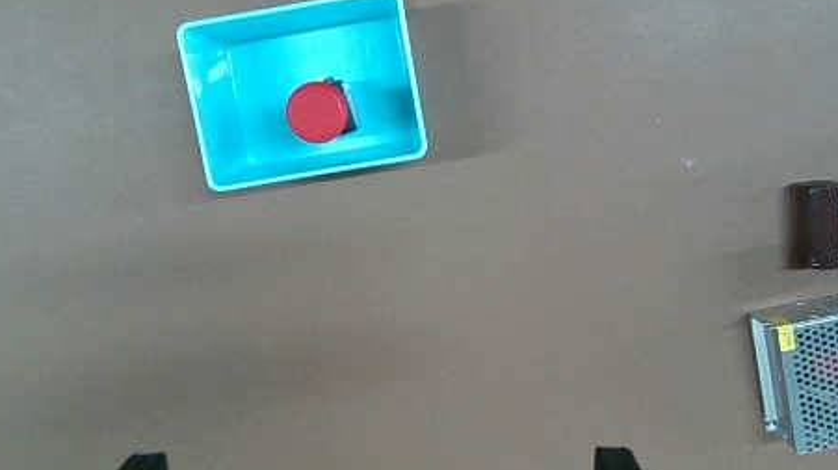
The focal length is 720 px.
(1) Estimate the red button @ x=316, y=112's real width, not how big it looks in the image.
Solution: Something like 0.038 meters.
